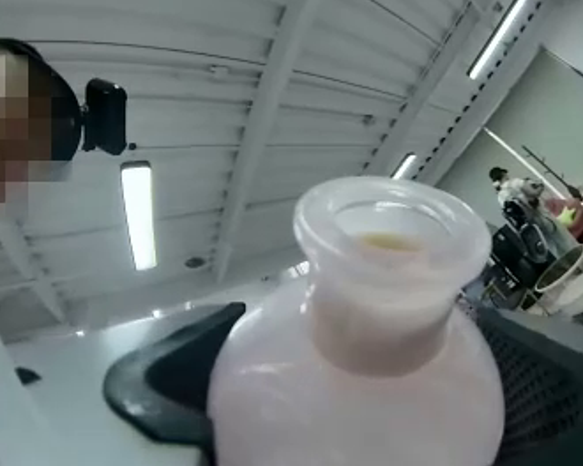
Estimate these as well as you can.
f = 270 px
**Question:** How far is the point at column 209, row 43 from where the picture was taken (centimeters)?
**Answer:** Around 141.7 centimeters.

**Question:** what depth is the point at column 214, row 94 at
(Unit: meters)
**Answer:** Around 1.732 meters.

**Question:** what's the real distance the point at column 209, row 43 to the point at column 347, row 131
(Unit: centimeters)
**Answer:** Looks like 169.5 centimeters.

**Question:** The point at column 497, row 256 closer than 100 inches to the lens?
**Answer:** No.

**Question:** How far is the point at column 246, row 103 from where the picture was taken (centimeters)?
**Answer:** About 189.9 centimeters from the camera.

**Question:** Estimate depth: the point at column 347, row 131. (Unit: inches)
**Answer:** About 105.1 inches from the camera.

